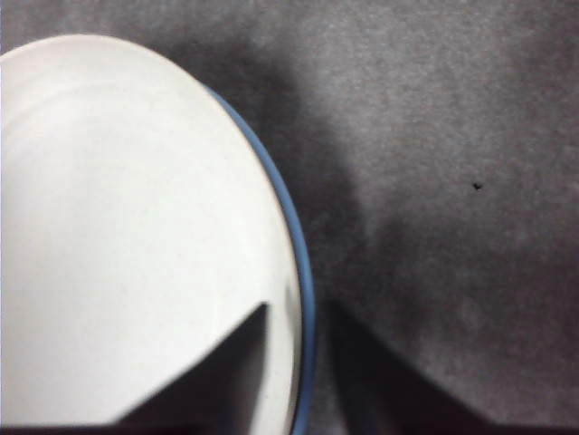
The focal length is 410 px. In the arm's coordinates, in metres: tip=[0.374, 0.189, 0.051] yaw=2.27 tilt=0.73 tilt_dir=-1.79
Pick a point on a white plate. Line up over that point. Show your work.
White plate: pixel (146, 235)
Where the gripper would land: (300, 314)
Gap right in the picture ≈ -0.066 m
Gap up in the picture ≈ 0.027 m
Picture right, in the arm's axes = (cos(yaw), sin(yaw)) = (cos(2.27), sin(2.27)) = (-0.644, 0.765)
Picture up, in the arm's axes = (-sin(yaw), cos(yaw)) = (-0.765, -0.644)
Move = gap right × picture right + gap up × picture up = -0.066 × (-0.644, 0.765) + 0.027 × (-0.765, -0.644) = (0.022, -0.068) m
New position = tip + move = (0.374, 0.189) + (0.022, -0.068) = (0.396, 0.121) m
Length of the move = √(0.022² + (-0.068)²) = 0.071 m
Lined up before the move (within 0.02 m)? 0.071 ≥ 0.02, so no
